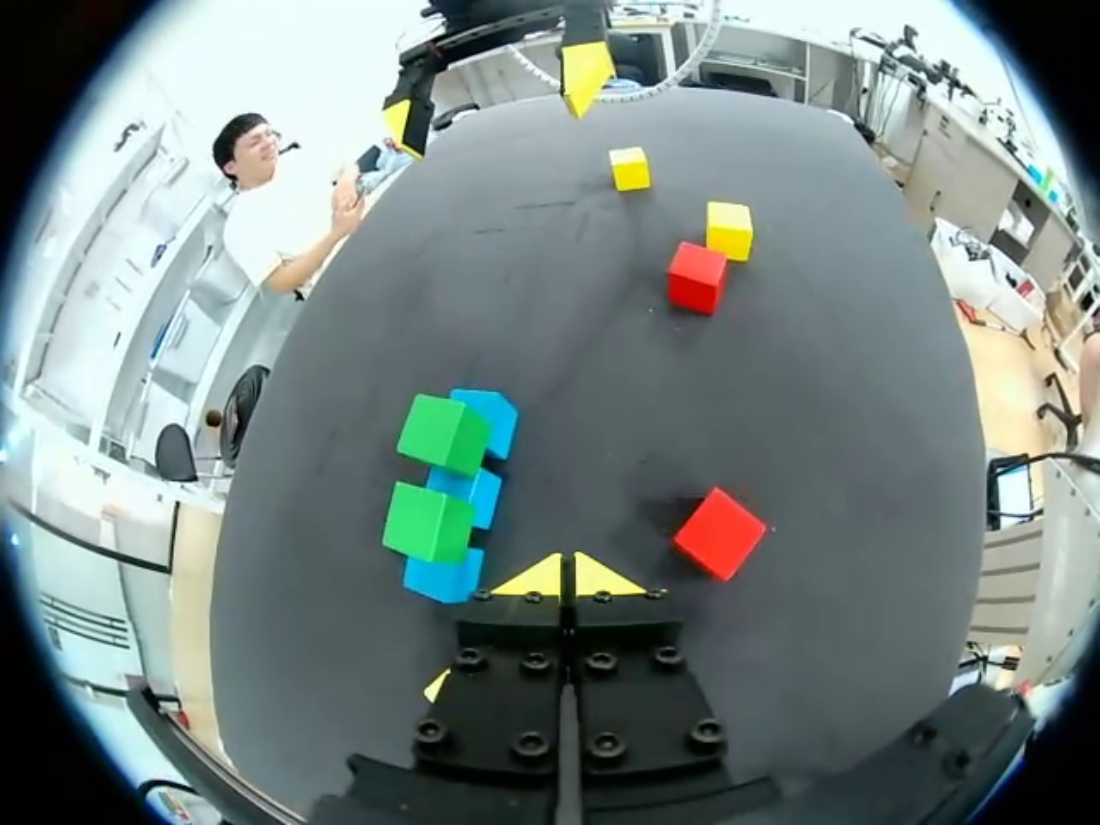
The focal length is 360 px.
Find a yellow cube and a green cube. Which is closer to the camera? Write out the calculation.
Yellow cube: at (727, 219), depth ~ 19.8 cm
Green cube: at (444, 433), depth ~ 15.5 cm
Compare the depths: 15.5 < 19.8
Closer to the camera: green cube
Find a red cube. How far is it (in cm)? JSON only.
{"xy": [719, 533], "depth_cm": 14.0}
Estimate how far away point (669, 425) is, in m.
0.19
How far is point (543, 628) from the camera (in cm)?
6.7
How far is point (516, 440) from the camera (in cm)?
21.2
